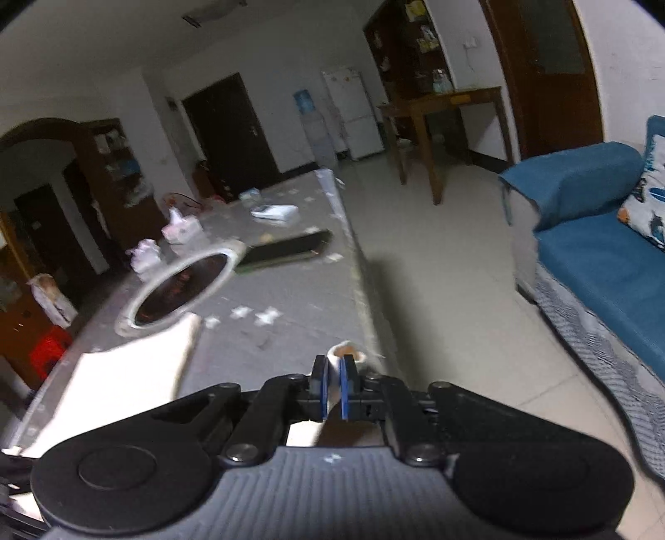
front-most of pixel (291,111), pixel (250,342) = pixel (250,342)
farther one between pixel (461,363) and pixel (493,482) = pixel (461,363)
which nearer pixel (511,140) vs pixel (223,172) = pixel (511,140)
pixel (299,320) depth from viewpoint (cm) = 33
